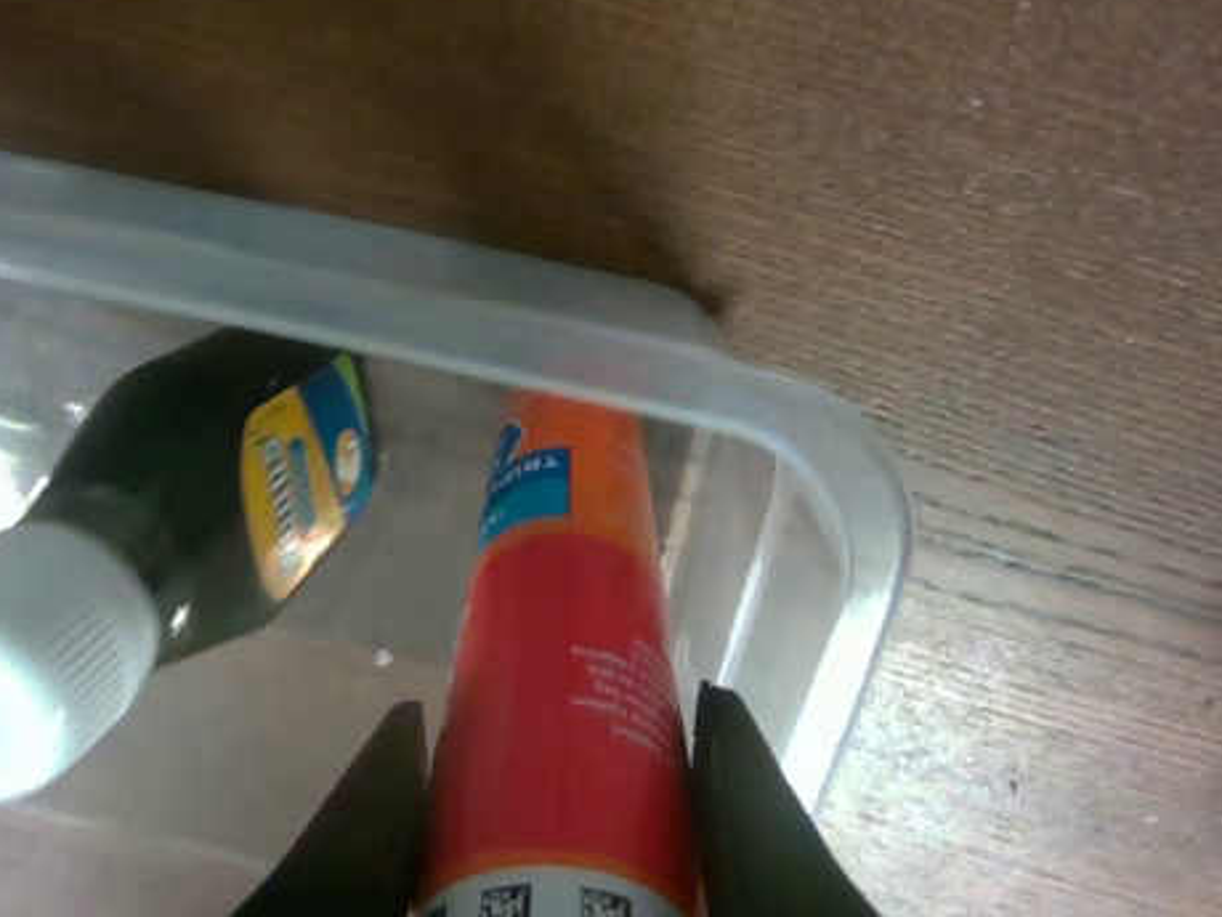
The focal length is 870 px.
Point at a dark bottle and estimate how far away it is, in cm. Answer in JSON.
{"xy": [211, 479], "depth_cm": 13.9}
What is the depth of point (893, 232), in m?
0.181
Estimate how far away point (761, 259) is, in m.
0.186
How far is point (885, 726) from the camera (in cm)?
22.3
